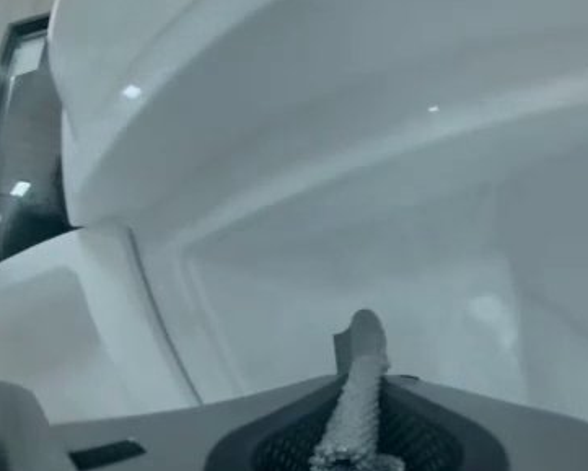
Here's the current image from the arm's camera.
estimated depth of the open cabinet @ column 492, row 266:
7.5 inches
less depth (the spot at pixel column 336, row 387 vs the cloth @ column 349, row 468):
the cloth @ column 349, row 468
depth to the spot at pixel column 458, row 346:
8.2 inches
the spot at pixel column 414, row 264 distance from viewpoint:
9.0 inches
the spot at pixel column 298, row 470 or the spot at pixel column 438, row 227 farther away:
the spot at pixel column 438, row 227
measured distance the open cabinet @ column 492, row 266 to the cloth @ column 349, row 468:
9.1 inches
